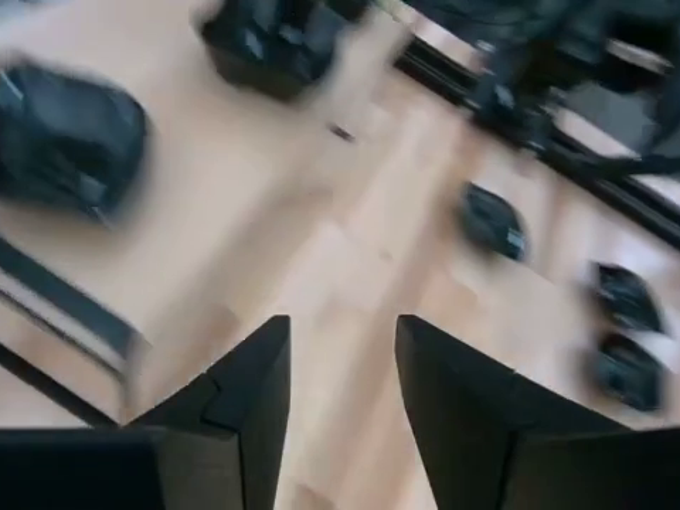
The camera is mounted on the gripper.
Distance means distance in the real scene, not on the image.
The vector from pixel (291, 248) to pixel (33, 98) has a length of 0.268 m.
Measured from the camera, the closer of pixel (602, 387) and pixel (33, 98) is pixel (33, 98).
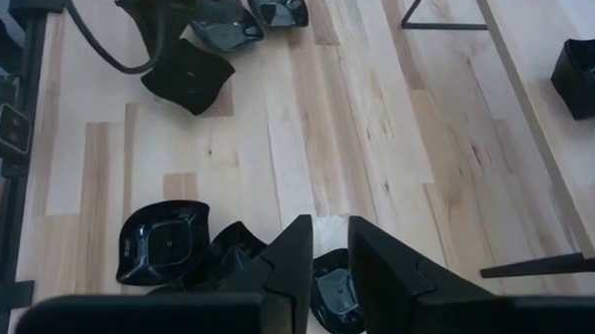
The vector from pixel (79, 274) to pixel (401, 234) has a length of 0.368 m.
Measured from the camera, the closer of pixel (223, 139) and pixel (312, 306) is pixel (312, 306).
